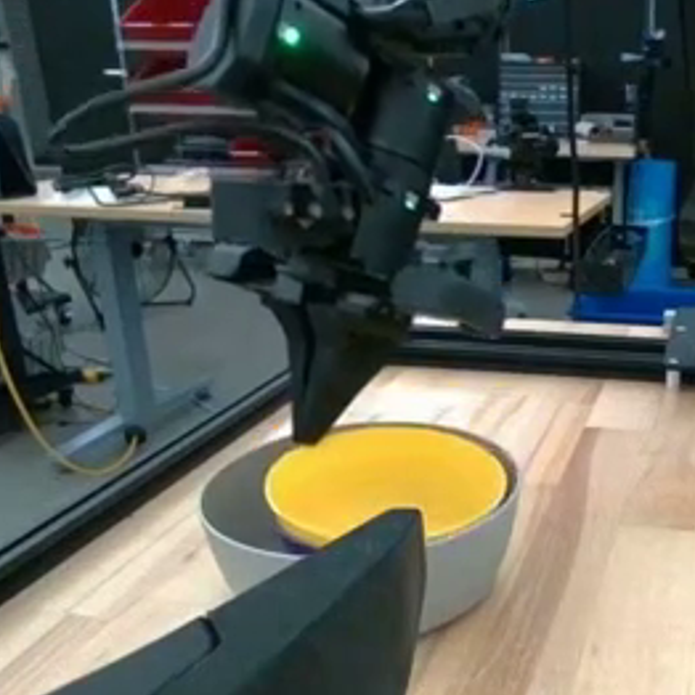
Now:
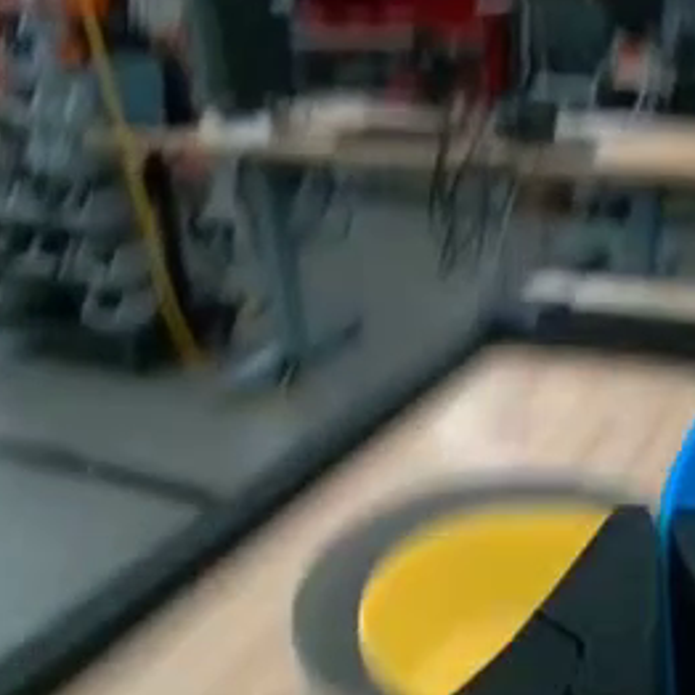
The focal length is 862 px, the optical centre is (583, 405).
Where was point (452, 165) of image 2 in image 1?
hidden
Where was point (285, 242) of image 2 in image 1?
[128, 306]
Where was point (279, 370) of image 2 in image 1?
[124, 439]
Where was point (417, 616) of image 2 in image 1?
[292, 511]
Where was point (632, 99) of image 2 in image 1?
[471, 167]
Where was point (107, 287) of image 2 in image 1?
out of view
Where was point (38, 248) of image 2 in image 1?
out of view
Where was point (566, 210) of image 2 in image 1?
hidden
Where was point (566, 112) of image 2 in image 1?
hidden
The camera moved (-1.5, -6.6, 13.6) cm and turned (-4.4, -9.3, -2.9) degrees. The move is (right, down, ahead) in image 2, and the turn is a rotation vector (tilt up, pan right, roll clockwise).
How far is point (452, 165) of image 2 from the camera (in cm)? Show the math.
In image 1: hidden, so can't triangulate
Depth by eye ≈ 202.5 cm
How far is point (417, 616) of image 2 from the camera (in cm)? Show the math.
In image 1: (292, 511)
Lens distortion: small
Corrected for the turn = (292, 511) rotated by (4.4, 9.3, 2.9) degrees = (439, 431)
Disparity in y = 431 − 616 = -185 px
Pixels from centre = 431 − 405 = 26 px
Depth = (focal length × move down − pixels from centre × move ahead) / disparity = (862 × (-6.6) − 26 × 13.6) / (-185) = (-5689.2 − 353.6) / (-185) = -6042.8 / (-185) = 32.7 cm
